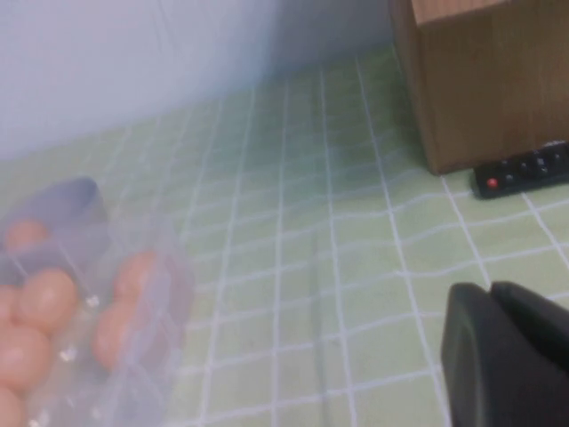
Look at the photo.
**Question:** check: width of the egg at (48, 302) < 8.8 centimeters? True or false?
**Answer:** true

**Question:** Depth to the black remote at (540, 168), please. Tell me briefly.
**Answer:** Roughly 39.0 centimeters from the viewpoint.

